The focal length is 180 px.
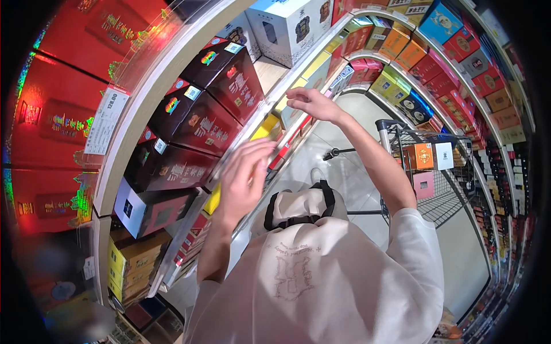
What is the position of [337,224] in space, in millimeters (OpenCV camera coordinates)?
(139, 115, 357)

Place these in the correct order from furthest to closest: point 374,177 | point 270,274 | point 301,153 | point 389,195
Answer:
point 301,153, point 374,177, point 389,195, point 270,274

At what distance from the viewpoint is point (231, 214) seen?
307 millimetres

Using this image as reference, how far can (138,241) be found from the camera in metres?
0.447

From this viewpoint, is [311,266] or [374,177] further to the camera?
[374,177]

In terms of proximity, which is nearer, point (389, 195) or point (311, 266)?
point (311, 266)

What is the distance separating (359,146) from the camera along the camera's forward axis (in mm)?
339

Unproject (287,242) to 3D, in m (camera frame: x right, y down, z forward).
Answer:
(0.030, 0.146, 0.348)

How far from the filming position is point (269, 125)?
640 mm

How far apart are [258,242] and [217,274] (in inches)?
5.36

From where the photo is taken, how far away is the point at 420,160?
61.8cm

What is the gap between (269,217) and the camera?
0.510 m

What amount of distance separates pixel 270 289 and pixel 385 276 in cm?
17.7

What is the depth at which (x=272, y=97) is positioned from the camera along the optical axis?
0.564 meters

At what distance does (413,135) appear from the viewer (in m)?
1.116

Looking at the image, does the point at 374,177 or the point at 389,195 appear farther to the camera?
the point at 374,177

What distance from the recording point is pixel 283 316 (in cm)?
17.9

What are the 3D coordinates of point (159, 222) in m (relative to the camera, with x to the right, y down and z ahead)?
(-0.321, 0.141, 0.410)

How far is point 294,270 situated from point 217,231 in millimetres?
166

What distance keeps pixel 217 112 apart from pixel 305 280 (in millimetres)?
492

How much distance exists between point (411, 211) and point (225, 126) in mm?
542

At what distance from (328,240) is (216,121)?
1.443ft

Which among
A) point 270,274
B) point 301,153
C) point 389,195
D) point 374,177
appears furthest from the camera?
point 301,153
